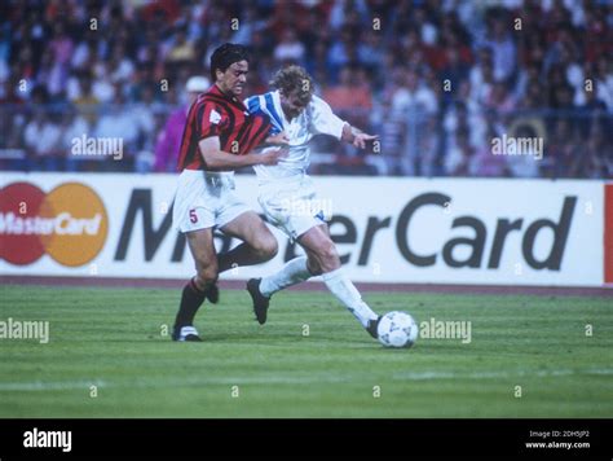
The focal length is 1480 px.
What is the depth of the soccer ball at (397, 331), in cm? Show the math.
Endpoints: (377, 329), (418, 329)
Physical size ≈ 33.5 cm
Size in the image = 418 - 377 = 41 px
Distance = focal length × physical size / size in the image = 1480 × 33.5 / 41 = 1209.3 cm
